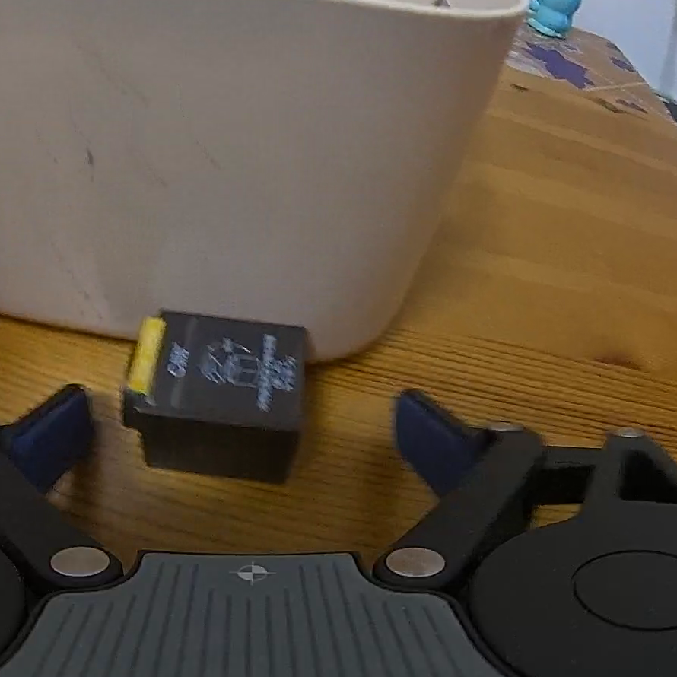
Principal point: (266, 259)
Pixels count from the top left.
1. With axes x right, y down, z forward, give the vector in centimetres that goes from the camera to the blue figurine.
(28.1, -24.6, 43.2)
